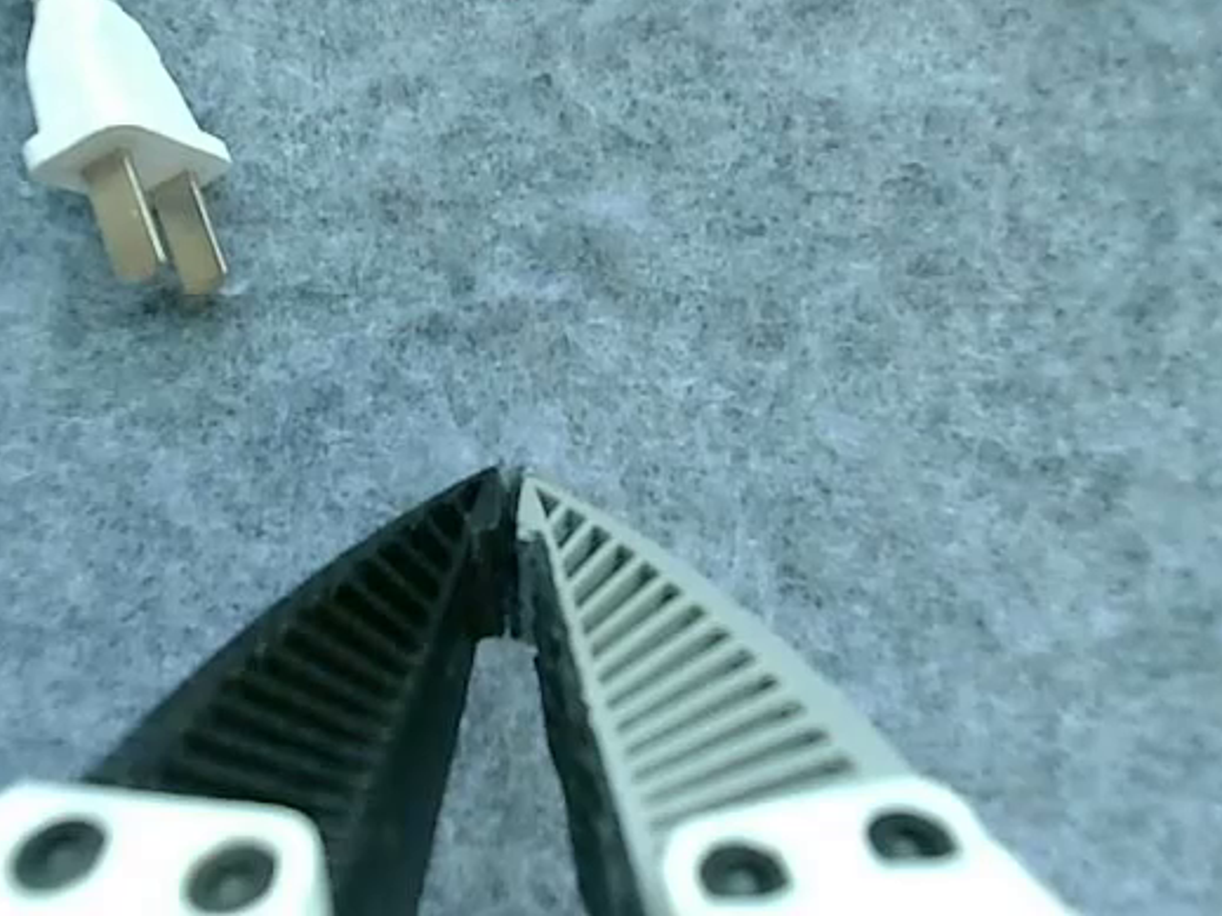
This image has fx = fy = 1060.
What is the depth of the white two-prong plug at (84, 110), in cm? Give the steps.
True size ≈ 1.9 cm
Endpoints: (24, 147), (161, 63)
Size in the image = √((161 − 24)² + (147 − 63)²) = 161 px
Distance from the camera = focal length × true size / size in the image = 1060 × 1.9 / 161 = 12.5 cm
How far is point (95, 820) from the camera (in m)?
0.072
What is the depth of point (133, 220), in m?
0.121
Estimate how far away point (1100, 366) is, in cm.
13.2
